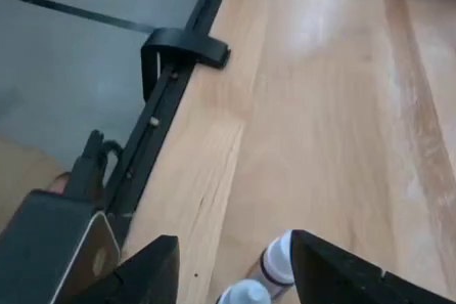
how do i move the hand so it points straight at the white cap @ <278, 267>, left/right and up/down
1.7 cm right, then 1.8 cm down
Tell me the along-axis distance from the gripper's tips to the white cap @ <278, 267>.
1.2 cm
